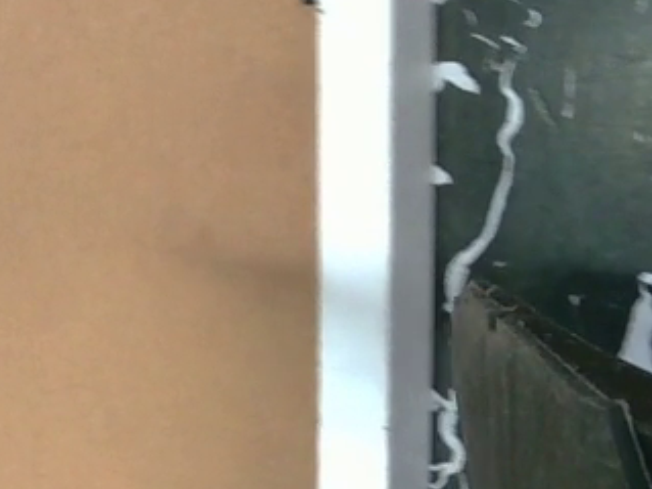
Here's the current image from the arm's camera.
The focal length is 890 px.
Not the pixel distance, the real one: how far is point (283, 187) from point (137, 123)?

about 1.9 in

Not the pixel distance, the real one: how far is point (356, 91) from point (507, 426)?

about 4.1 in

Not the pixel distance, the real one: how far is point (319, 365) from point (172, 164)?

about 2.6 in

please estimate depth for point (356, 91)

about 8.0 in

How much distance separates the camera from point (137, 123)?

about 9.3 in

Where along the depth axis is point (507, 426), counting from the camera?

about 4.7 in

